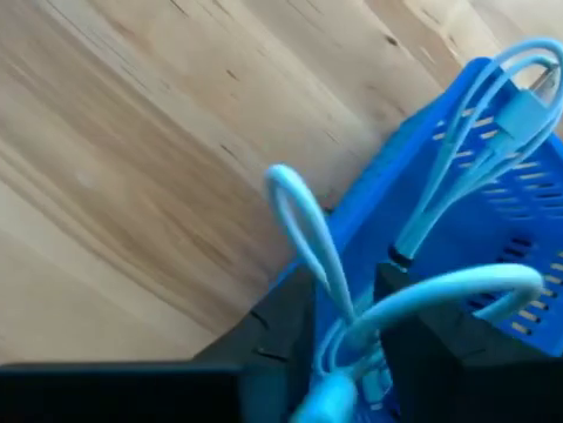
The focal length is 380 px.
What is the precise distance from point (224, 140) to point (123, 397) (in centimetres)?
14.5

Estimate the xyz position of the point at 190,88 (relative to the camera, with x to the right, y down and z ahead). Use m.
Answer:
(-0.039, -0.053, 0.168)

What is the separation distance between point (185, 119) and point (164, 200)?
0.036 m

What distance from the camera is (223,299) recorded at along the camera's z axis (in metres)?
0.178

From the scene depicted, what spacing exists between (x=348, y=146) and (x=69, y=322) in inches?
5.74

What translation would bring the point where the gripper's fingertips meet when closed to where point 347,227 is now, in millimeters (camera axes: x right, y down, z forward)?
(2, -14, 15)

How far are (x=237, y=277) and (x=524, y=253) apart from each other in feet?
0.488

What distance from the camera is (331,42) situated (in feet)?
0.593

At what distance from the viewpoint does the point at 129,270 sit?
0.168 metres

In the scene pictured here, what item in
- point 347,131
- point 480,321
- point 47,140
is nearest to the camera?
point 480,321

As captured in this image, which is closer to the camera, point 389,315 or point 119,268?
point 389,315

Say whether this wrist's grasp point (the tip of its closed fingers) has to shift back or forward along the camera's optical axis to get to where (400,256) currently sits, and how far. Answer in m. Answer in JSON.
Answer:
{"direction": "forward", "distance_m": 0.038}

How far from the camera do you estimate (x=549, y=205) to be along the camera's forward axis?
0.554 ft

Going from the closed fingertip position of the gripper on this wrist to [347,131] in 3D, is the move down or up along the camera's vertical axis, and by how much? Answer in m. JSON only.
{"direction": "up", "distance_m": 0.058}

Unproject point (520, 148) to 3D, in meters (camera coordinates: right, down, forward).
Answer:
(0.091, -0.024, 0.137)

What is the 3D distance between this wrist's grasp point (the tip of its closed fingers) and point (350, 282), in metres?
0.085

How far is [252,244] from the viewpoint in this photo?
0.179 meters

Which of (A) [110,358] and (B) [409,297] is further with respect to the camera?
(A) [110,358]

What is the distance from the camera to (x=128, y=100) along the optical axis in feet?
0.535

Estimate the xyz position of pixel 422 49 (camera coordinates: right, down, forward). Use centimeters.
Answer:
(7.4, -8.4, 19.2)

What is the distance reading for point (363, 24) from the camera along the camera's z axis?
0.184m

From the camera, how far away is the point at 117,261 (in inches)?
6.56

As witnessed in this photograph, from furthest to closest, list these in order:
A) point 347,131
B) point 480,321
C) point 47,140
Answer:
1. point 347,131
2. point 47,140
3. point 480,321

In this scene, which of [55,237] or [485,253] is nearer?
[55,237]

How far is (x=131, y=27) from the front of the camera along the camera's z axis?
161mm

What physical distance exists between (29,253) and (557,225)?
0.236m
